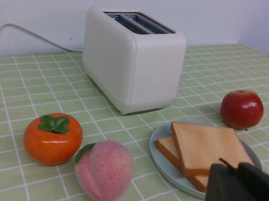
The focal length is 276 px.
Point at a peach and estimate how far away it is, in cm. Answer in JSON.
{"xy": [104, 171], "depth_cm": 33.7}
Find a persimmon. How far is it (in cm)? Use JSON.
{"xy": [52, 138], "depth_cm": 37.6}
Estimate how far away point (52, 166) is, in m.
0.403
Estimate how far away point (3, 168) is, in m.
0.394
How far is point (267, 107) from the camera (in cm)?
67.2
